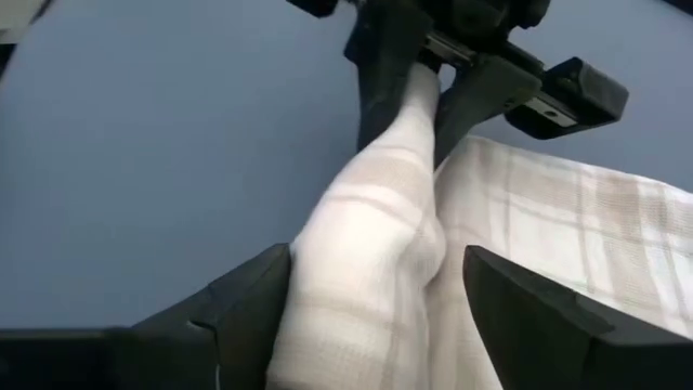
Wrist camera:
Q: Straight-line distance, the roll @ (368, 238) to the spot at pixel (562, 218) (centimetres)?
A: Looks like 15.2 cm.
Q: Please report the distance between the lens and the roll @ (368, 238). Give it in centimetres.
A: Around 10.8 cm.
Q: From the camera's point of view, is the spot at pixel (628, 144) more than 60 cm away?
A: No.
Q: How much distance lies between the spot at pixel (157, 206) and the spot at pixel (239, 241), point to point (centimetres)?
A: My estimate is 4.9 cm.
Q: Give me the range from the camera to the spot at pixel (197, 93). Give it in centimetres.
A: Somewhere near 24.6 cm.
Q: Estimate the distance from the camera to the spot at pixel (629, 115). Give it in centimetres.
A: The depth is 27.9 cm.
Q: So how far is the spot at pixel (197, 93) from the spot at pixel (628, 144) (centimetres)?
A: 31.1 cm
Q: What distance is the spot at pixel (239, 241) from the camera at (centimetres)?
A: Looks like 17.1 cm.
